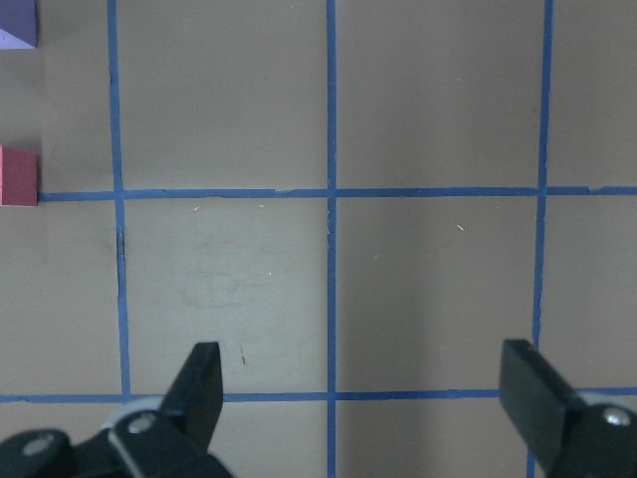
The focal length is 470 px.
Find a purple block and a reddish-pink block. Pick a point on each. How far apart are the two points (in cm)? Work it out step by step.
Purple block: at (18, 20), depth ≈ 47.1 cm
Reddish-pink block: at (18, 164), depth ≈ 48.0 cm
Difference in the image plane ≈ 14.6 cm
Depth difference = 48.0 − 47.1 = 0.9 cm
Distance = √(difference in the image plane² + depth difference²) = √(14.6² + 0.9²) = 14.6 cm
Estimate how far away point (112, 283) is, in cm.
52.4
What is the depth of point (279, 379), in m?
0.535
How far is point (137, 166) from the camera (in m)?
0.513
